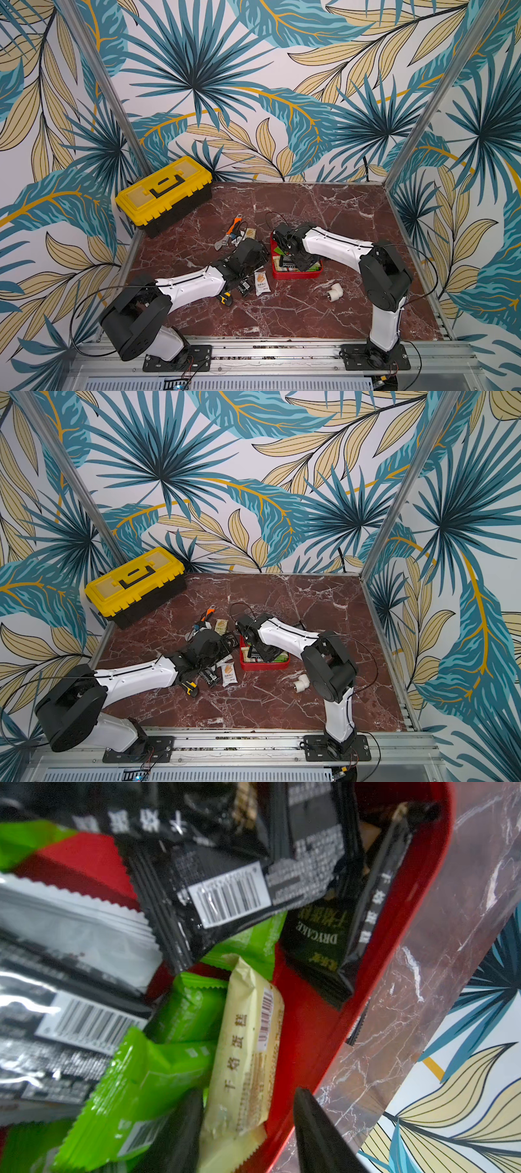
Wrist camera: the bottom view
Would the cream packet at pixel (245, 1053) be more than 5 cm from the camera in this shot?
Yes
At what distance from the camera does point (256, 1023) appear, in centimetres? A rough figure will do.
9 cm
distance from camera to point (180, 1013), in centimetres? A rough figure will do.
9 cm
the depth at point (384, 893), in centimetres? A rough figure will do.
10 cm
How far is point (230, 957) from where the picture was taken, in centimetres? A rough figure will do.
10 cm
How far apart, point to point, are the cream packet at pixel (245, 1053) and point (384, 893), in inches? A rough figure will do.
3 in
